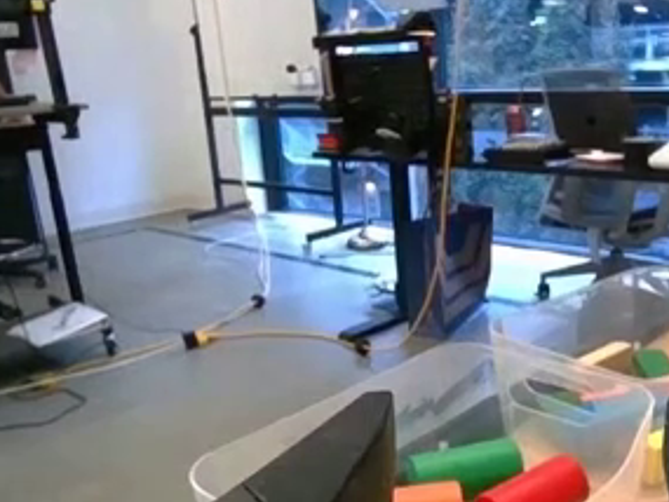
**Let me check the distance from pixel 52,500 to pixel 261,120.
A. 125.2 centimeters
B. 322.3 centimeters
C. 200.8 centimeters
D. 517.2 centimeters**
B. 322.3 centimeters

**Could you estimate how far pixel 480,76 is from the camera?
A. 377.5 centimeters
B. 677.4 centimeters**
A. 377.5 centimeters

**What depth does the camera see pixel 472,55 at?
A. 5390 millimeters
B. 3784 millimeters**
B. 3784 millimeters

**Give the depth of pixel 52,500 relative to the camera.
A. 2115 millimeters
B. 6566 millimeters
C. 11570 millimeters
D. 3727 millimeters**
A. 2115 millimeters

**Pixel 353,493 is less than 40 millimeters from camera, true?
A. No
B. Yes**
A. No

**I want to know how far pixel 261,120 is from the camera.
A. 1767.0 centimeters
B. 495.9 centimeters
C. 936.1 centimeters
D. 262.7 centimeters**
B. 495.9 centimeters

